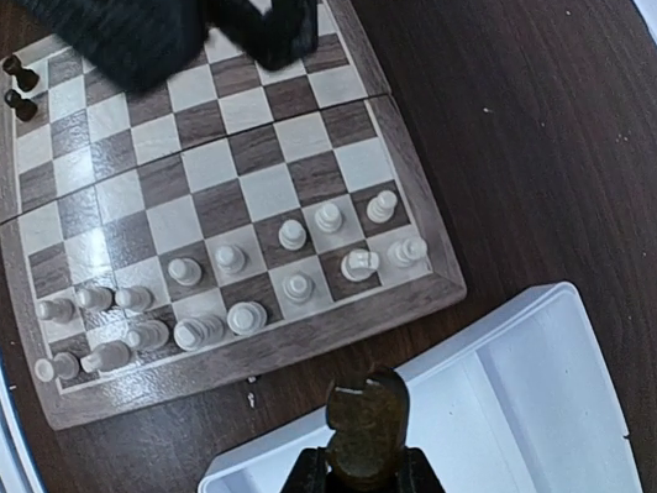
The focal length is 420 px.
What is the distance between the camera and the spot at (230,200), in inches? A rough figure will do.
Around 10 inches
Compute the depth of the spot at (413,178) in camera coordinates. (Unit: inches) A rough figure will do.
Around 10 inches
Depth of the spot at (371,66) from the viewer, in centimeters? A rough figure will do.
Around 27 centimeters
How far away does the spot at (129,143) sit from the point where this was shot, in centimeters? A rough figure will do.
Around 25 centimeters
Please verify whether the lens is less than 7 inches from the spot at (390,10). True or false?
False
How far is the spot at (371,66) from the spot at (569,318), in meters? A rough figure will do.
Around 0.22 meters
